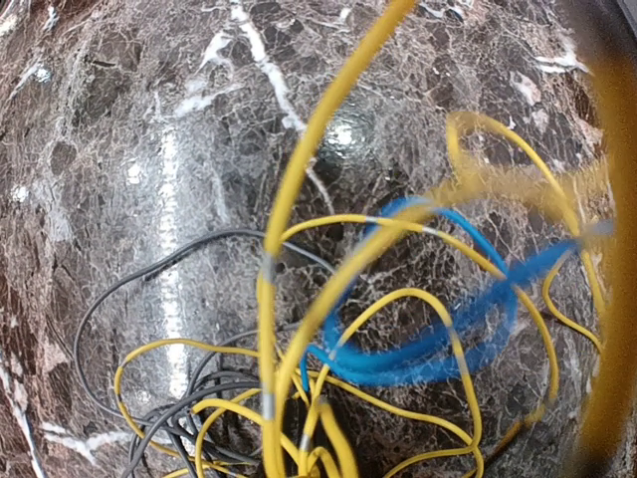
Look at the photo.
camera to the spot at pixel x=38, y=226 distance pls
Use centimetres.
11.6 cm.
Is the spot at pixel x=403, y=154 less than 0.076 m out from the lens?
No.
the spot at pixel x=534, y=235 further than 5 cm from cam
Yes.
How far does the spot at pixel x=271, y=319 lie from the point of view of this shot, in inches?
4.1 in.
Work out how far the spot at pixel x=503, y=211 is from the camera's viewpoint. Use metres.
0.105 m.
